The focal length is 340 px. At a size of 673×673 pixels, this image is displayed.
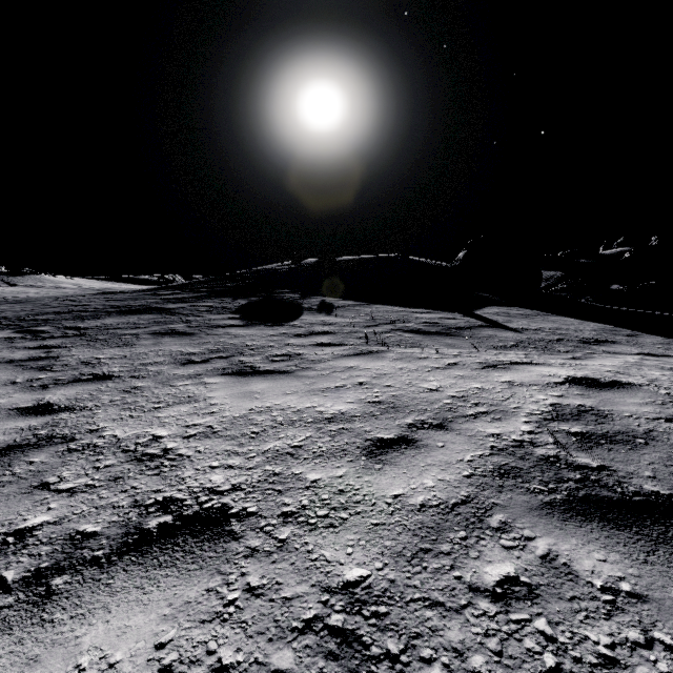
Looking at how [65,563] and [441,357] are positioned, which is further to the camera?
[441,357]

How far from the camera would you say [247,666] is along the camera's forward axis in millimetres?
1049

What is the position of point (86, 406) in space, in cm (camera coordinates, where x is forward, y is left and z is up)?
(381, 283, -79)

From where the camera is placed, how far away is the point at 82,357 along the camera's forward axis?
6.00 metres

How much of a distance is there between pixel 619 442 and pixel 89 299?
18.2m

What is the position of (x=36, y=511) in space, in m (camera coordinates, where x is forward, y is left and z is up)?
(1.91, 1.71, -1.00)

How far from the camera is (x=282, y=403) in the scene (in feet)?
11.0

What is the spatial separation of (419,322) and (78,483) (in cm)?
743

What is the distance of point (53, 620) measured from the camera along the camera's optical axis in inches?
49.0

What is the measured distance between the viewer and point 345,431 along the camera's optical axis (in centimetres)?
261

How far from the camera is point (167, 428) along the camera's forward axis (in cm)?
295

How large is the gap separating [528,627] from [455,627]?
244 millimetres

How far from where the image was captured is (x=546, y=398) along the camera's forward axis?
9.66 ft

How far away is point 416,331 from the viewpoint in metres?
7.41

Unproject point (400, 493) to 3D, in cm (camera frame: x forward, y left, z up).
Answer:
(181, -34, -85)

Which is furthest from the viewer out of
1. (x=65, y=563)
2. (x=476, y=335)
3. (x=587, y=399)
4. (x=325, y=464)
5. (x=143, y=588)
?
(x=476, y=335)

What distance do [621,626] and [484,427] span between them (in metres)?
1.40

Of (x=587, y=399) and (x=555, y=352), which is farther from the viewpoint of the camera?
(x=555, y=352)

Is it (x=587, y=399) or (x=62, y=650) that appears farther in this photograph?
(x=587, y=399)

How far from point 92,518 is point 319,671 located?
148 centimetres

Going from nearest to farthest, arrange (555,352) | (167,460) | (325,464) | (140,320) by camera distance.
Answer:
(325,464)
(167,460)
(555,352)
(140,320)

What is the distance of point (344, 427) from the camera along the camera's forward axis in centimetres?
268

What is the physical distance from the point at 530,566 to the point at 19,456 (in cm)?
350
